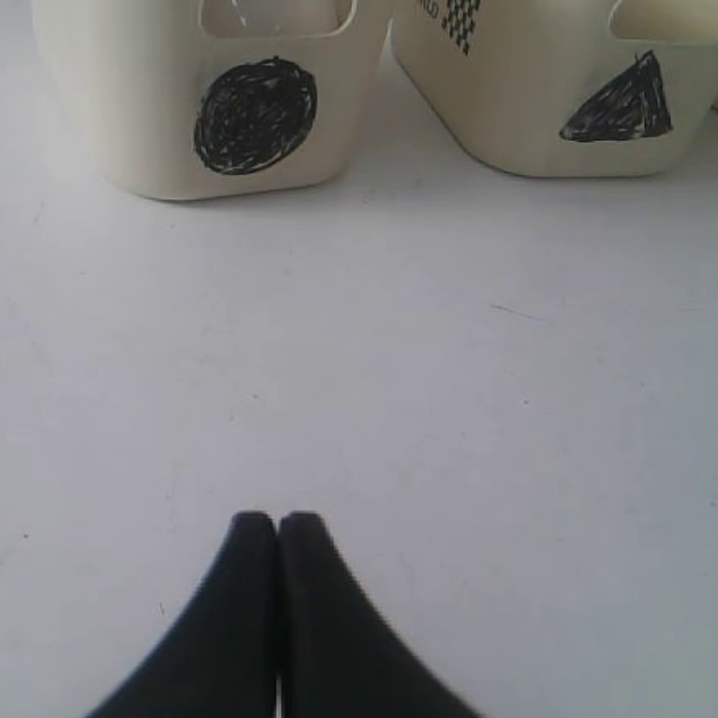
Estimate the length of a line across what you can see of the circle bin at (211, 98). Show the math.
Physical size ~ 18.5 cm
Edges: (62, 99), (365, 99)
Size in the image = 365 - 62 = 303 px
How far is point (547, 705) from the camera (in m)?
0.26
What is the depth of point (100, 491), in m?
0.31
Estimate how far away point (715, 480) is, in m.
0.36
